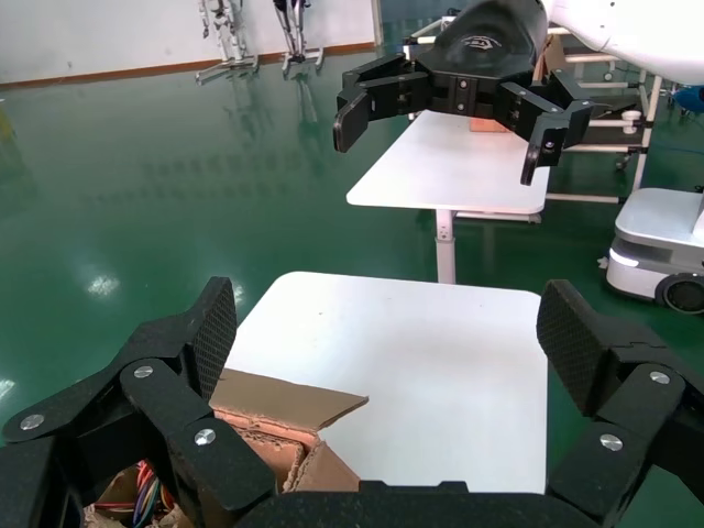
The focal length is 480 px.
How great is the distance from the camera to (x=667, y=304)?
5.593ft

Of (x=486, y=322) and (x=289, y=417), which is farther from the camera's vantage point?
(x=486, y=322)

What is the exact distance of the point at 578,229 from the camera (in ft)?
7.445

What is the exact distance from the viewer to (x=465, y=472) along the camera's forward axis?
645 millimetres

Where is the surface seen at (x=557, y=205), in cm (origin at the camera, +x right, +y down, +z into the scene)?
(107.0, -30.7, 247.5)

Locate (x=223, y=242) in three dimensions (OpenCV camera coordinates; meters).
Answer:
(-0.702, -0.117, 2.638)

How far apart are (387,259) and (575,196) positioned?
3.259 feet

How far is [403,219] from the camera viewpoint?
272.2 cm

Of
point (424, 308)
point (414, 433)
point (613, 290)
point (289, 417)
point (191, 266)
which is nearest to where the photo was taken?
point (289, 417)

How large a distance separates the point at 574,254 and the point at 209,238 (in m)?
1.887

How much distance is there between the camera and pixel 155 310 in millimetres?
2189

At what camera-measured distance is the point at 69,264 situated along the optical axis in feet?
8.471

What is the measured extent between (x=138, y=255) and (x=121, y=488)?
240.5 cm

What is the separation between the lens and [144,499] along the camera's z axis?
36.9 centimetres

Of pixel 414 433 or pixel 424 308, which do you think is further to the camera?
pixel 424 308

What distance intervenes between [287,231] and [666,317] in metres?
1.836

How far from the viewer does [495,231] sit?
236.3cm

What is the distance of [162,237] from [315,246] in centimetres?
91.2

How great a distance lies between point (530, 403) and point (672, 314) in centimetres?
132.6

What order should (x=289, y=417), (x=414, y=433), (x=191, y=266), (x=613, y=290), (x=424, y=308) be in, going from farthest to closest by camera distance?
(x=191, y=266) → (x=613, y=290) → (x=424, y=308) → (x=414, y=433) → (x=289, y=417)

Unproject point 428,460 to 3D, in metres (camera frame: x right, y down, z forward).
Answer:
(0.107, 0.277, 0.667)

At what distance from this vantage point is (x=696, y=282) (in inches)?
63.00

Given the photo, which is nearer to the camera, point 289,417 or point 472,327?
point 289,417
